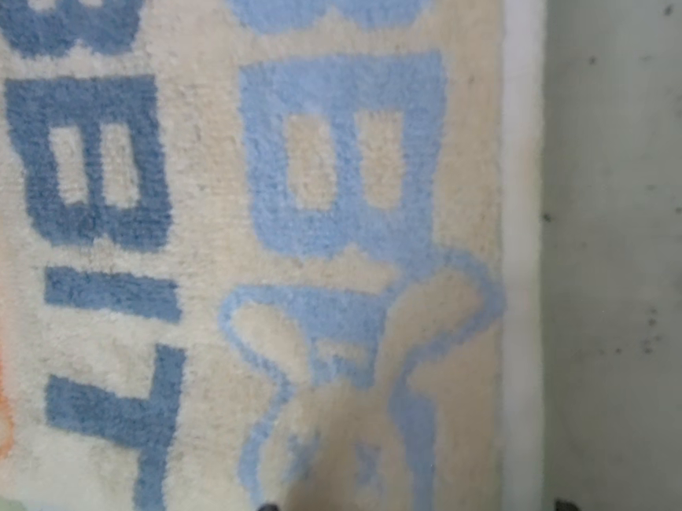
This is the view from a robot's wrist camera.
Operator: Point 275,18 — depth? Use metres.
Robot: 0.087 metres
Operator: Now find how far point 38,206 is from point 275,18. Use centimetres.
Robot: 6.8 centimetres
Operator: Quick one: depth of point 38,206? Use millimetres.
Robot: 121 millimetres
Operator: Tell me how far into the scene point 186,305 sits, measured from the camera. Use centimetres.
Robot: 11.3 centimetres
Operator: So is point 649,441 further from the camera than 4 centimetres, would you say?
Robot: yes
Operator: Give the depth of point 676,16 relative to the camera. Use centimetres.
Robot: 7.2 centimetres
